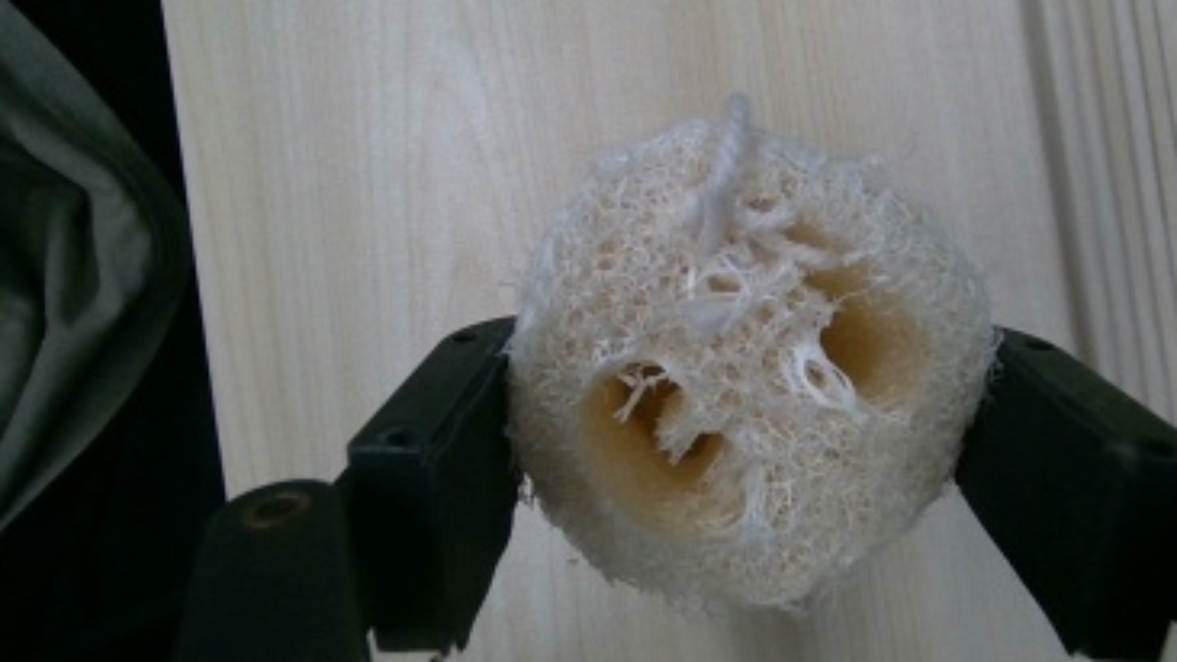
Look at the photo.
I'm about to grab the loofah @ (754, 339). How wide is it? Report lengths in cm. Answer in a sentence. A gripper closing on the loofah @ (754, 339) needs an opening of about 5.0 centimetres.
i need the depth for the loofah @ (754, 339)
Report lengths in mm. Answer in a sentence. The distance between the lens and the loofah @ (754, 339) is 70 millimetres.
